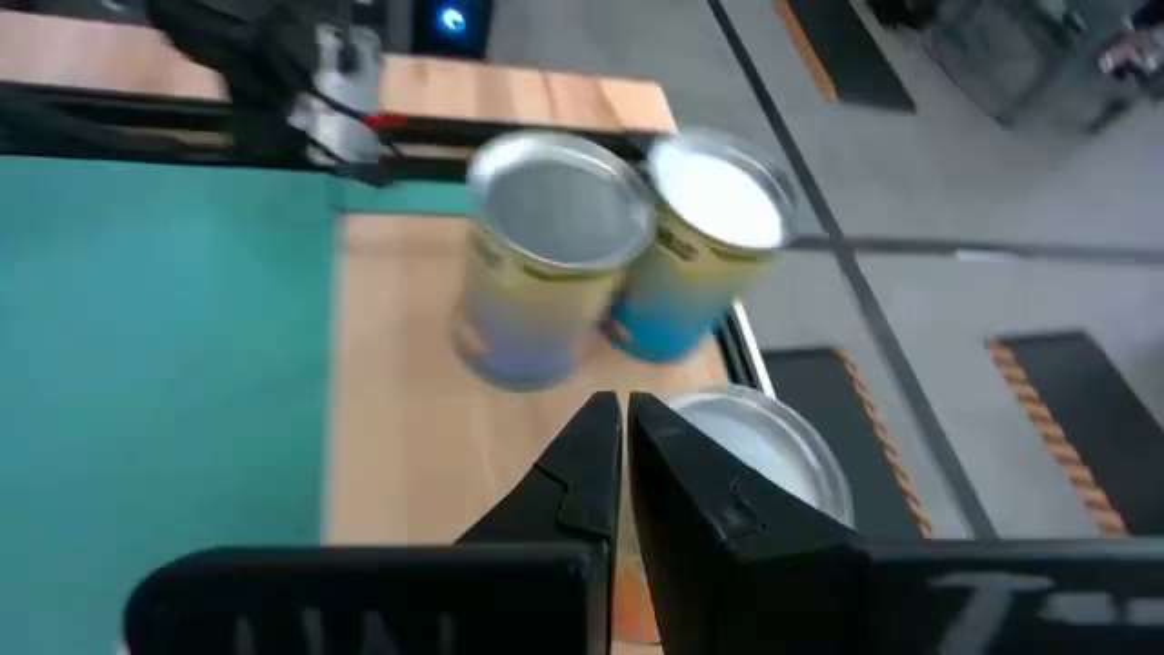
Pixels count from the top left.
Can you estimate how long the can at pixel (564,226) is?
a) 1.2 cm
b) 11.4 cm
c) 2.6 cm
d) 5.4 cm
b)
Check whether the can at pixel (564,226) measures more than 3.1 cm from side to side.
a) No
b) Yes
b)
Tell me how far into the scene the can at pixel (564,226) sits, measured from the camera.
a) 21.3 cm
b) 32.1 cm
a)
